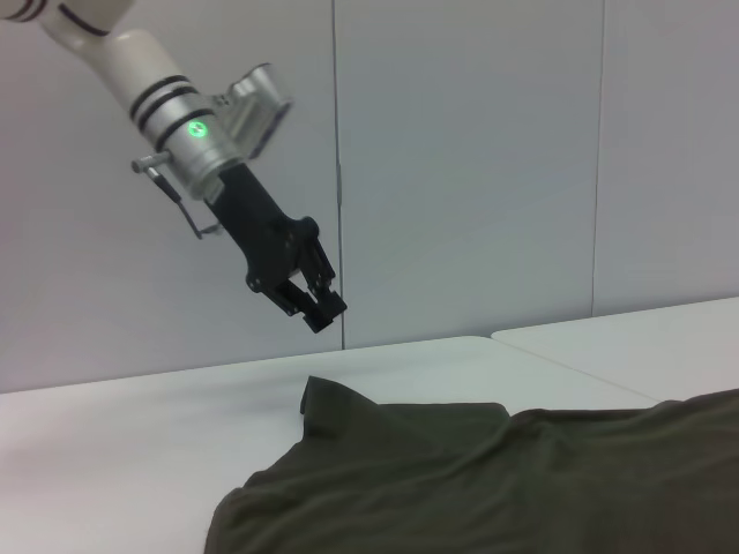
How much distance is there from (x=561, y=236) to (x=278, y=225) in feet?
1.780

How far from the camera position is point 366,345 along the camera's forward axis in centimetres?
89.4

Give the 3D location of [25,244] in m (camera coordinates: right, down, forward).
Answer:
(-0.356, -0.035, 0.717)

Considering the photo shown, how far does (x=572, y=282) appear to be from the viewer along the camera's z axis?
3.341 feet

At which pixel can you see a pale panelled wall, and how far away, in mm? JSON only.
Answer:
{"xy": [462, 162], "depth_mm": 912}

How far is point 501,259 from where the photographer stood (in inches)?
37.85

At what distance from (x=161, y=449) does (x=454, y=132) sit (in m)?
0.537

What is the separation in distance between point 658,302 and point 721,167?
9.05 inches

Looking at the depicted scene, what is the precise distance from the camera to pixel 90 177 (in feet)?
2.403

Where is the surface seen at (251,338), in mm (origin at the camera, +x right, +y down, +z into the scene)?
(-149, 72, 832)

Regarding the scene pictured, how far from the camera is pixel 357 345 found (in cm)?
89.0

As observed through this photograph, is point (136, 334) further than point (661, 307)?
No

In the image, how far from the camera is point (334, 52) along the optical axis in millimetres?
817

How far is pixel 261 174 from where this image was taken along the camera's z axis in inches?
31.85

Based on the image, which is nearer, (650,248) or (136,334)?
(136,334)

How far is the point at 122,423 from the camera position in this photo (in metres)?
0.641

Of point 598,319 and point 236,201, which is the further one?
point 598,319

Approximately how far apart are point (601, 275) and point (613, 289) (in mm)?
35
